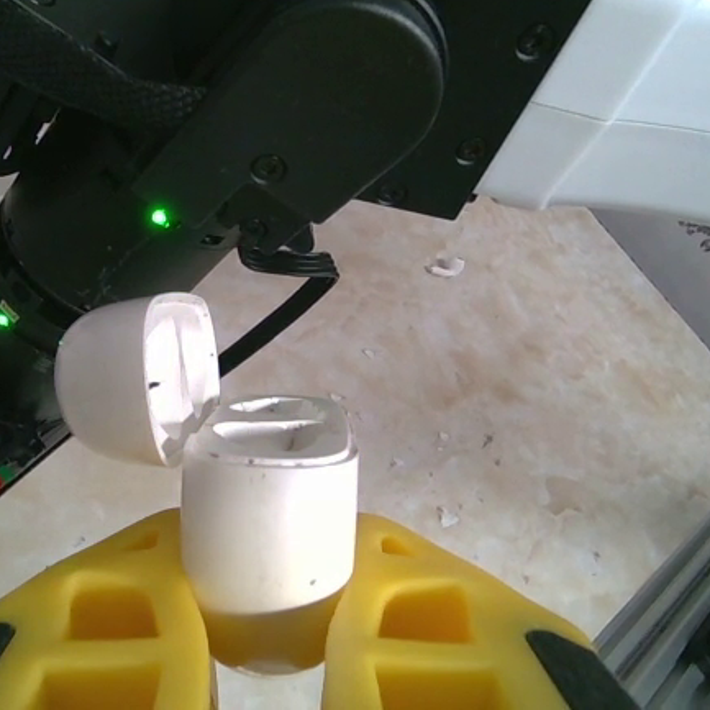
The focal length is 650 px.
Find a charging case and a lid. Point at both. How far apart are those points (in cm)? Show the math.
Charging case: at (266, 520), depth ≈ 6.6 cm
Lid: at (135, 374), depth ≈ 6.9 cm
Difference across the image ≈ 2.0 cm
Depth difference = 6.9 - 6.6 = 0.3 cm
Distance = √(difference across the image² + depth difference²) = √(2.0² + 0.3²) = 2.0 cm
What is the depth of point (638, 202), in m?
0.14
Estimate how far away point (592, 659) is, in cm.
5.8
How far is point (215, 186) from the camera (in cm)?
11.8
